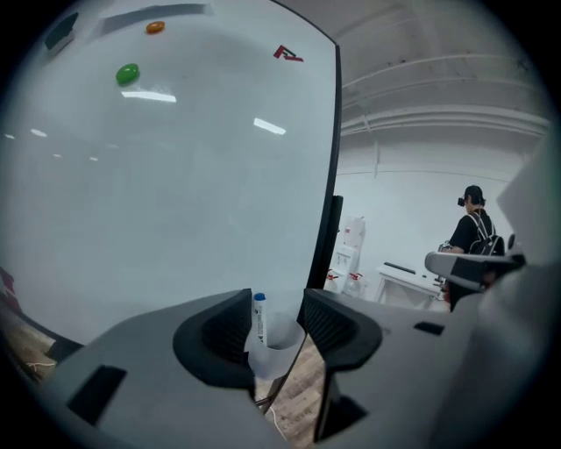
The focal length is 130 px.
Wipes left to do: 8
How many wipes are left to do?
There are 8 wipes left to do.
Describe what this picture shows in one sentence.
A gripper with dark fingers is in front of a large whiteboard with a few small coloured items on it, while a person in a cap with a backpack stands near a white table in the background.
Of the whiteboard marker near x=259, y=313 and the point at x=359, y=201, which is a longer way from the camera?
point at x=359, y=201
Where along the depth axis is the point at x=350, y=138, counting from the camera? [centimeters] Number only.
230.6
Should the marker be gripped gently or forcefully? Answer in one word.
Gently
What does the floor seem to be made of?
Wood or wood-look planks
